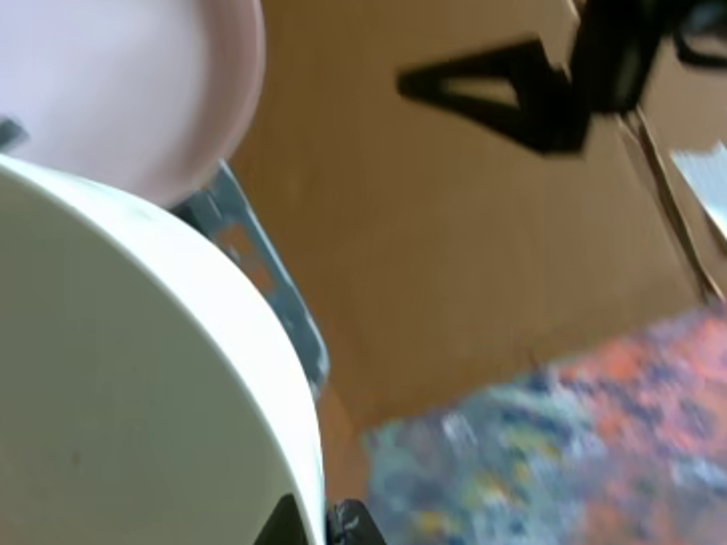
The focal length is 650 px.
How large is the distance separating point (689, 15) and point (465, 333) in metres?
0.58

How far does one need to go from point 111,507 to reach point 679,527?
884 millimetres

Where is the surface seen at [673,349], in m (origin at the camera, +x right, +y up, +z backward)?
(0.364, -0.092, -0.786)

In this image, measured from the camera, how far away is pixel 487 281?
2.592ft

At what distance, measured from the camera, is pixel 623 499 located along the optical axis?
0.83 meters

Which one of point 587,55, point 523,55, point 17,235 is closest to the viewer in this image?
point 17,235

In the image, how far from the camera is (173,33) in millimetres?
343

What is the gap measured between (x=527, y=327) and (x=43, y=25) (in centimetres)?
62.1

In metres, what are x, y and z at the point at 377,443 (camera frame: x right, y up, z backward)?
(0.017, -0.226, -0.855)

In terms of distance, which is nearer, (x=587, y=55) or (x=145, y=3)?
(x=587, y=55)

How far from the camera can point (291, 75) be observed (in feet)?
2.53

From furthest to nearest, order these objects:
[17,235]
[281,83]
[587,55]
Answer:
[281,83] > [587,55] > [17,235]

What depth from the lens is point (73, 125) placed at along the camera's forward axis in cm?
33.9

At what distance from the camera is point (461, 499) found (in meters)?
0.86

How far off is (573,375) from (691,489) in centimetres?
21.0

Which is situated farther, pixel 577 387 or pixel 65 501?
pixel 577 387

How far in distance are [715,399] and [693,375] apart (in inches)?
1.59

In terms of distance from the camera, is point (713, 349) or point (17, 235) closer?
point (17, 235)

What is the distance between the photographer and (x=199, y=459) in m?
0.12

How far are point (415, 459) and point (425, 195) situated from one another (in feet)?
1.13

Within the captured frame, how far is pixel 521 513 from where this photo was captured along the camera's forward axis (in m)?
0.85

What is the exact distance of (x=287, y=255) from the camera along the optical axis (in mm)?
814

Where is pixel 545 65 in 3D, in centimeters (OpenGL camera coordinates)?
(8.5, 9.7, -31.5)
